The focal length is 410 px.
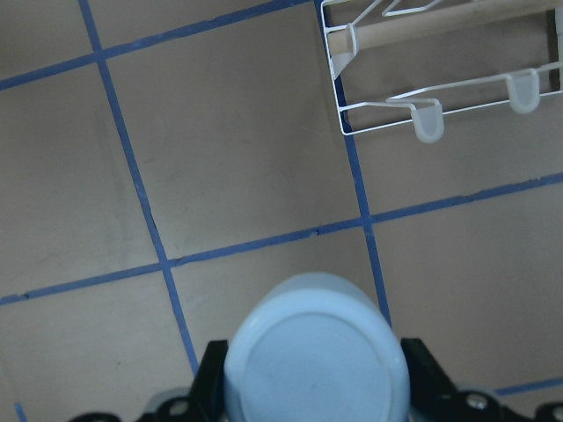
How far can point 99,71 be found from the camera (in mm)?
440

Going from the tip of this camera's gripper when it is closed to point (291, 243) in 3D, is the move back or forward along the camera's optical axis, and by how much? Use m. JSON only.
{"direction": "forward", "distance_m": 0.305}

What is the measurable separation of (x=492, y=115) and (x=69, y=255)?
0.497m

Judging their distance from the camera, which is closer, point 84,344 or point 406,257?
point 406,257

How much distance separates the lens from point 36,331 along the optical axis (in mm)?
508

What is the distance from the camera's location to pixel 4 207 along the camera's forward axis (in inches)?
18.78

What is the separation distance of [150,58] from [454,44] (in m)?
0.314

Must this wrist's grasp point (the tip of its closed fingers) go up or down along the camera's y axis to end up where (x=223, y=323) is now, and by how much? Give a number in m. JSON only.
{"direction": "down", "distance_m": 0.078}

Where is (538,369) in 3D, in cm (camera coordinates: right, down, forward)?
(30.1, 18.7, 47.9)

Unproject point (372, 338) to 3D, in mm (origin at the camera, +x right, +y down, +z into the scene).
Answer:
(29, 41, 131)

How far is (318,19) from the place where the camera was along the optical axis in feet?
1.366

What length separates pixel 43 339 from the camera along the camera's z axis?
0.509m

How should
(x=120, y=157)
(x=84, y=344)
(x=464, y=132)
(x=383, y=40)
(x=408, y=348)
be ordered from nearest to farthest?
(x=408, y=348) < (x=383, y=40) < (x=464, y=132) < (x=120, y=157) < (x=84, y=344)

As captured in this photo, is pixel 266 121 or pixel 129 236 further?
pixel 129 236

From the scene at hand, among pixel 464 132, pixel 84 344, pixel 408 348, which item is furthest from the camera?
pixel 84 344

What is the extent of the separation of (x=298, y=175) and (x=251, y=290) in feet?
0.481

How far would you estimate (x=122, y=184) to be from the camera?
46.3cm

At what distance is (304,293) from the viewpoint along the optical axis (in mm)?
134

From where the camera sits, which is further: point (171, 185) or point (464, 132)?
point (171, 185)

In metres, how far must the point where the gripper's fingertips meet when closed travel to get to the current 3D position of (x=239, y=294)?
0.331

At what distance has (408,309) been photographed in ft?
1.553

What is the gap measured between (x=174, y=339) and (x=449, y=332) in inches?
12.89

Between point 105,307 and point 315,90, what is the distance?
1.164 ft

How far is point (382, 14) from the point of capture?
0.405 metres

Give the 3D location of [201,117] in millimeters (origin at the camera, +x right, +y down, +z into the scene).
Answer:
(-88, -102, 443)

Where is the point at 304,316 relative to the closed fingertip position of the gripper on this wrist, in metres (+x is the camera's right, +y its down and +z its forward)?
(-0.005, -0.023, -0.027)

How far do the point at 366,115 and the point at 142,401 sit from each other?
0.443 meters
